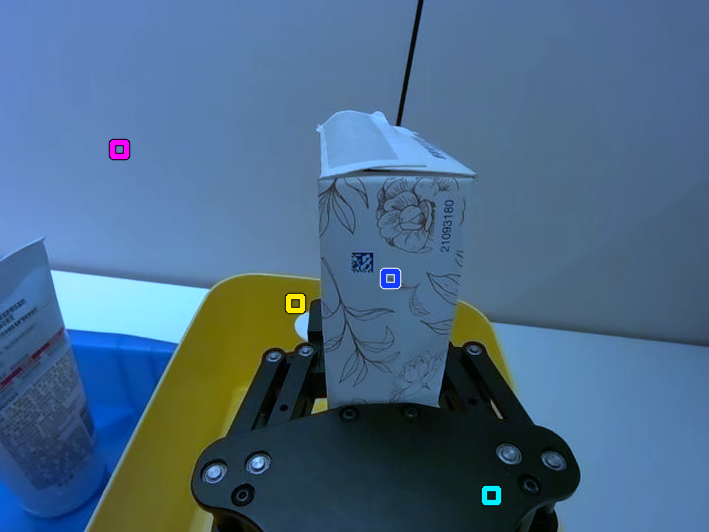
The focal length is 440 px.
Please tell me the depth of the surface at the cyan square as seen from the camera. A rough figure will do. 10 centimetres
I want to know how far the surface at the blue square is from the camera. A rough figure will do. 11 centimetres
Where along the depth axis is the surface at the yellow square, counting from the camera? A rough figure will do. 33 centimetres
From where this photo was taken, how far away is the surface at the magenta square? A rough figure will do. 40 centimetres
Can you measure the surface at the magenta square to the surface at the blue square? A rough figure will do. 39 centimetres
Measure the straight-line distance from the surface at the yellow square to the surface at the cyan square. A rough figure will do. 25 centimetres
